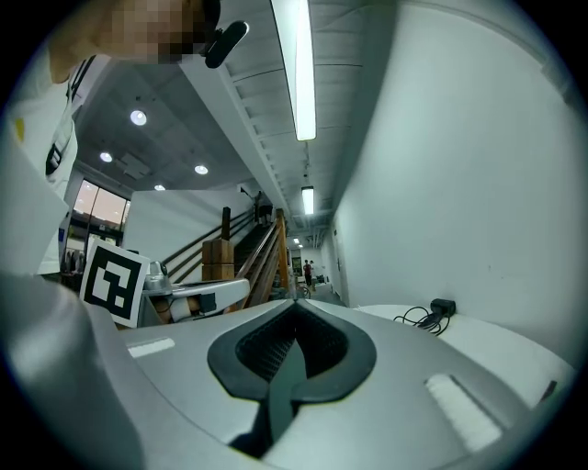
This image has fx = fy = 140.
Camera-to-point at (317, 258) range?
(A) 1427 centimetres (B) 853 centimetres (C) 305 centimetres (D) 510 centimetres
D
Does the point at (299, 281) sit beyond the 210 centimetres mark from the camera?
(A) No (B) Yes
B
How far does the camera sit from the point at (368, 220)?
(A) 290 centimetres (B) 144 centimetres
B
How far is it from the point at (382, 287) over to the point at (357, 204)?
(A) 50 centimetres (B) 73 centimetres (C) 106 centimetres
C
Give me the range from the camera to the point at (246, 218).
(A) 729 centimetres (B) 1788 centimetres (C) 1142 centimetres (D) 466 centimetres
D
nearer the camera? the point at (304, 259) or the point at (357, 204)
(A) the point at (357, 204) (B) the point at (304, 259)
A
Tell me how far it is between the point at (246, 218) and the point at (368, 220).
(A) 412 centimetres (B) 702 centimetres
A
